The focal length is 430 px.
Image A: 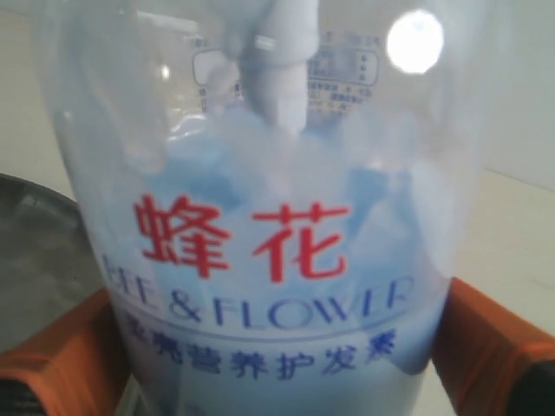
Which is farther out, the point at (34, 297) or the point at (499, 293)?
the point at (499, 293)
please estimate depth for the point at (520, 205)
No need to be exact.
~15 inches
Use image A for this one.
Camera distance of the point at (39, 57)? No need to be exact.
~17 inches
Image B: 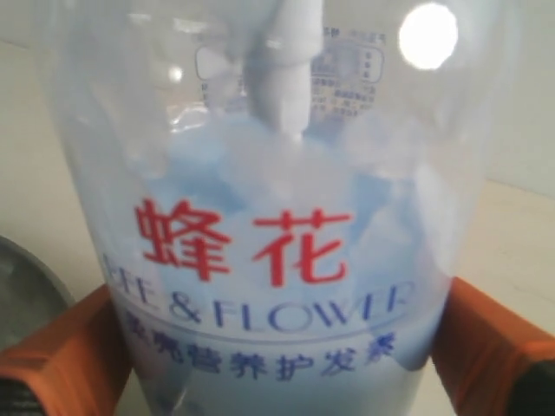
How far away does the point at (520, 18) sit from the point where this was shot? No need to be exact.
~13 inches
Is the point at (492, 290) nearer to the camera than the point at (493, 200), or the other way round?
the point at (492, 290)
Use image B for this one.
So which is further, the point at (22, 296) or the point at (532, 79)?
the point at (532, 79)
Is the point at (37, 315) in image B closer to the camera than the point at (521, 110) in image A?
yes
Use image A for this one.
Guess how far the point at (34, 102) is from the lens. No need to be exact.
~15 inches
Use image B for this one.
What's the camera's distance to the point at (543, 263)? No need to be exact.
~12 inches
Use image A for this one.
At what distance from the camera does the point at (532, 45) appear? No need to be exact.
~13 inches
